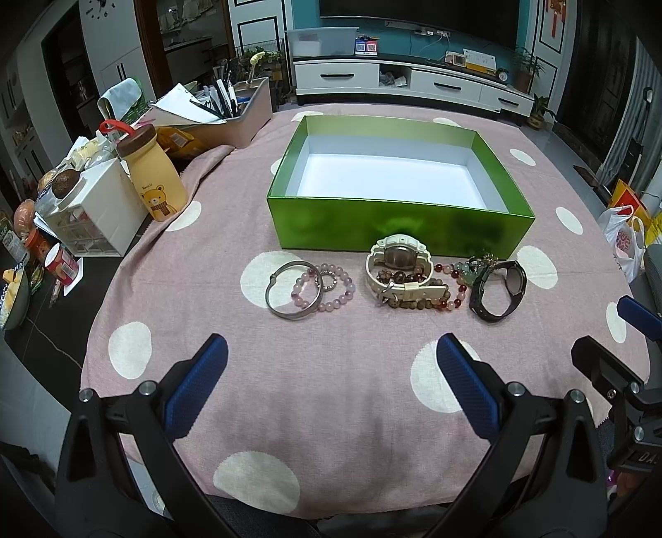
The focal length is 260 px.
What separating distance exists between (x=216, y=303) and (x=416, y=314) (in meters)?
0.199

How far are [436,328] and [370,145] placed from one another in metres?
0.291

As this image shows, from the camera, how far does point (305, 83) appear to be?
1495 mm

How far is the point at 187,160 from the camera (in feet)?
1.335

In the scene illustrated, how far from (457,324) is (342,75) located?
1847mm

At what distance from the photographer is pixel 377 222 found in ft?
0.764

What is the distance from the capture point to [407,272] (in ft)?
0.812

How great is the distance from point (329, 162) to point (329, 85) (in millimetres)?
1595

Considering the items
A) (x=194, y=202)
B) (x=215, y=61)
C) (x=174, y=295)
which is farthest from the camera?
(x=215, y=61)

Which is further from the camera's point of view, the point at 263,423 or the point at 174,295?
the point at 174,295

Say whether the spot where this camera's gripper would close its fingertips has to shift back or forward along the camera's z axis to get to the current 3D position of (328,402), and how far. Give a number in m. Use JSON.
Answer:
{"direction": "forward", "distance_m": 0.054}

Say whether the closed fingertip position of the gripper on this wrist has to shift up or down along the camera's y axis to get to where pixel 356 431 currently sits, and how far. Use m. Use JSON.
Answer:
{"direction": "down", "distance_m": 0.099}

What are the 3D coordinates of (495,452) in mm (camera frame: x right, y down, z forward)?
(42, 48, 40)

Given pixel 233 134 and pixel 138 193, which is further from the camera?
pixel 233 134

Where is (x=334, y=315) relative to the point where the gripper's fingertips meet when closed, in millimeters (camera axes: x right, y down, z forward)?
(3, 15, 101)

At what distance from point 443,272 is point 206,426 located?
27.9 centimetres

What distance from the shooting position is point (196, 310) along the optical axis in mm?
237

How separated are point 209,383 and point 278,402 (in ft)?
0.394

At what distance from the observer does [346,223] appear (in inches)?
9.37

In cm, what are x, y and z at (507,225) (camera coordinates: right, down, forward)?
(18.0, -3.8, 21.3)

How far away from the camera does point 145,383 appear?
6.2 cm

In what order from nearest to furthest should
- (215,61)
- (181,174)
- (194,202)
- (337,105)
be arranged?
(194,202)
(181,174)
(337,105)
(215,61)

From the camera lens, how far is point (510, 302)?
0.226m

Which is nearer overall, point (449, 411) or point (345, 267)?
point (449, 411)

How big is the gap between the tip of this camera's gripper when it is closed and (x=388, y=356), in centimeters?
10.2

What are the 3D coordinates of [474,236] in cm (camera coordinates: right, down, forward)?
(14.8, -2.6, 23.3)

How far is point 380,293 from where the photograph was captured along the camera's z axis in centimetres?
23.4
